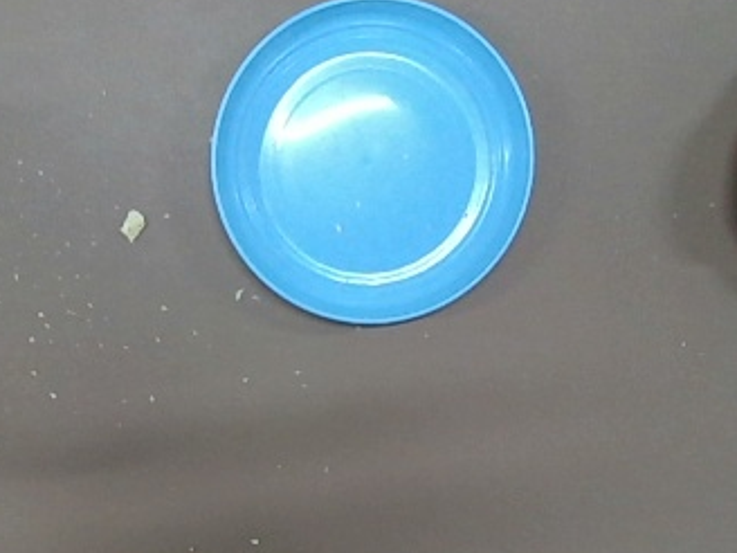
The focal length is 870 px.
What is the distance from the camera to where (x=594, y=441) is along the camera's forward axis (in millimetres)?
597

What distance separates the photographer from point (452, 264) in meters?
0.56

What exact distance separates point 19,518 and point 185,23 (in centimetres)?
34.0

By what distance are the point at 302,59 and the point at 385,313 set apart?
6.49 inches

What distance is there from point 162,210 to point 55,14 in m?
0.14

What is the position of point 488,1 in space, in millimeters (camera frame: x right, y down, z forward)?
(73, -171, 567)

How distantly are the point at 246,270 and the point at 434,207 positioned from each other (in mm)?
126

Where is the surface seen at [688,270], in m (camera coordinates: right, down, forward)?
(0.206, -0.002, 0.596)

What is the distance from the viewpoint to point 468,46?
1.790ft

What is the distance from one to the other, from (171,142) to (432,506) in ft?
0.97

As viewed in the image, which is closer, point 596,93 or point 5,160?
point 5,160

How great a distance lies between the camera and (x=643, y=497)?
604mm

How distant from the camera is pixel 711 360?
23.73 inches

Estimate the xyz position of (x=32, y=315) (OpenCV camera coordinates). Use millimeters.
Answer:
(-218, 25, 543)

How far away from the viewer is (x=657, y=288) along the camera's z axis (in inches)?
23.40

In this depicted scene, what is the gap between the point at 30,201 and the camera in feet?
1.76

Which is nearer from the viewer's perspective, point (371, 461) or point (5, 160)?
point (5, 160)

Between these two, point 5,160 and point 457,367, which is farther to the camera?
point 457,367

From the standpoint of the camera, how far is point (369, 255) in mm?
561

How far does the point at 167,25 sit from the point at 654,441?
418mm

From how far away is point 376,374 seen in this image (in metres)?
0.57
